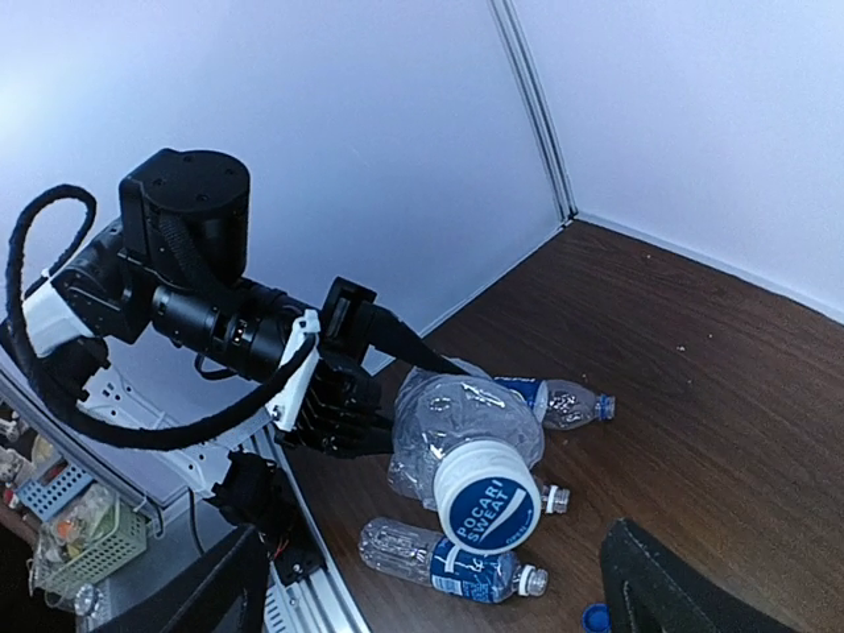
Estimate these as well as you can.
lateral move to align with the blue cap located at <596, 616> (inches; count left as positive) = -6
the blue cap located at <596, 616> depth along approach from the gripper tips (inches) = 5
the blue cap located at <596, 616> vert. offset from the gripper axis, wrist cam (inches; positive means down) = 13
